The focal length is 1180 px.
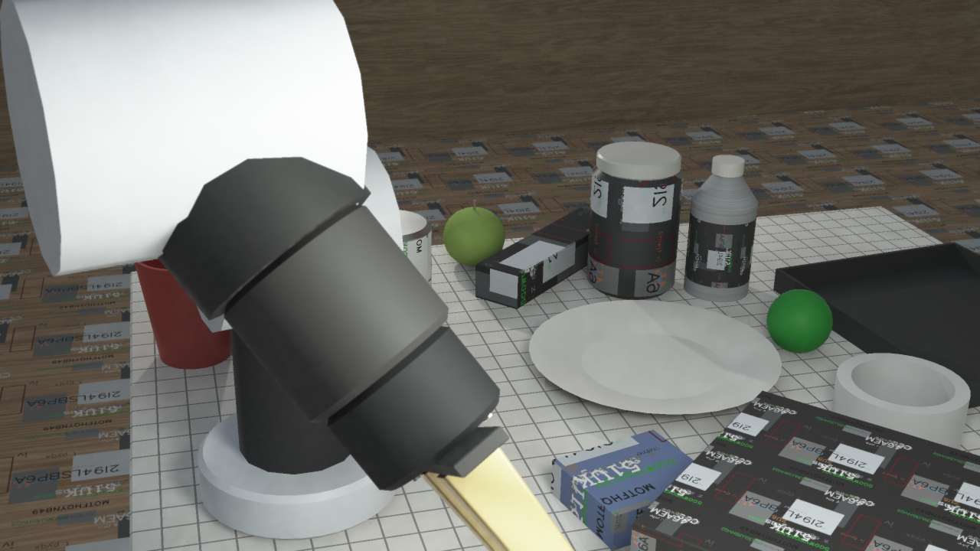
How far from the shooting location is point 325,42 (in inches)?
17.71

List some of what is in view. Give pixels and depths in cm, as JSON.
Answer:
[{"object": "plate", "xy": [654, 357], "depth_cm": 102.8}, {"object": "box", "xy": [616, 482], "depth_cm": 80.1}]

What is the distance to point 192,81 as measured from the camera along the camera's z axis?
42.4 centimetres

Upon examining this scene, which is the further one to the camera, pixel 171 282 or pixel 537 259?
pixel 537 259

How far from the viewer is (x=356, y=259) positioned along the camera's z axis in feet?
1.470

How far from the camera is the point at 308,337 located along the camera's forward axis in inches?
17.42

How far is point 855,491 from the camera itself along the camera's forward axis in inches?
27.48

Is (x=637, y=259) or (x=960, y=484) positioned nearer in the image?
(x=960, y=484)

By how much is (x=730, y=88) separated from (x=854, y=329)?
392.8 cm

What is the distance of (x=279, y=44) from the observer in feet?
1.449

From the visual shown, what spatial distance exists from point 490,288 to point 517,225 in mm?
2571

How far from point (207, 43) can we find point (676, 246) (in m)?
0.774

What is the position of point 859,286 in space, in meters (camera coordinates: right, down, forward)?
(0.370, 0.011, 1.180)

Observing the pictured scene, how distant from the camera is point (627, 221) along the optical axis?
1112 mm

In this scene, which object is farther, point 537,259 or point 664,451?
point 537,259

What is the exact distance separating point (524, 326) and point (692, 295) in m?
0.182

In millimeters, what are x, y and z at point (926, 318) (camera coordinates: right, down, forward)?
(412, 41, 1112)

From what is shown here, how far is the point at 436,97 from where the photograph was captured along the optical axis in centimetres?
448.4
